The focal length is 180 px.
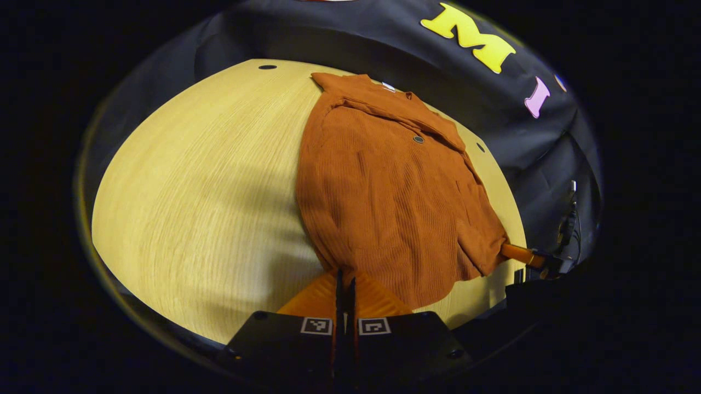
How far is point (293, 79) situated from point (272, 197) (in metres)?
0.325

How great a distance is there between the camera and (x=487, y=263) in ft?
0.643

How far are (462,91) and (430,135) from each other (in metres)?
0.353

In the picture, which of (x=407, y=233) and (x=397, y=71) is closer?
(x=407, y=233)

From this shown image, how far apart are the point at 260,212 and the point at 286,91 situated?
0.855 ft

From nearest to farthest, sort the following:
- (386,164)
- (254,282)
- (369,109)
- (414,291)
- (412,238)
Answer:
(254,282)
(414,291)
(412,238)
(386,164)
(369,109)

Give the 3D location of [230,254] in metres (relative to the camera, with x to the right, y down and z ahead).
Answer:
(-0.094, 0.050, 0.109)

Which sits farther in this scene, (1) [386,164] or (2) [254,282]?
(1) [386,164]

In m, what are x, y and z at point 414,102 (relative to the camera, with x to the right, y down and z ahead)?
(0.171, -0.292, 0.376)

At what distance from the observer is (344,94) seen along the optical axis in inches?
10.61

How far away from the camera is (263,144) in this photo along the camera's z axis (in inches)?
6.69

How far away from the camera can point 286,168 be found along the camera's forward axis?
167 millimetres

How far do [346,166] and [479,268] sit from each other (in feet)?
0.827

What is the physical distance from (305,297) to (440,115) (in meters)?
0.639

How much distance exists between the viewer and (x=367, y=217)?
0.168 metres

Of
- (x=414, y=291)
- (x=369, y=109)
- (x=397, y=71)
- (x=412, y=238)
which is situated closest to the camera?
(x=414, y=291)

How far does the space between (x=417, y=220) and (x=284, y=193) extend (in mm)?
143

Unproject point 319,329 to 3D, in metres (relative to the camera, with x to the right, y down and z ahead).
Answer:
(-0.013, 0.064, 0.056)

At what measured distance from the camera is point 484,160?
449 mm

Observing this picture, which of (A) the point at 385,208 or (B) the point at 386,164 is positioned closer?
(A) the point at 385,208

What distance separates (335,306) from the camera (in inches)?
3.29

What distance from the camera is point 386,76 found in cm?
41.8

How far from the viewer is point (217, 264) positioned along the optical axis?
100 mm
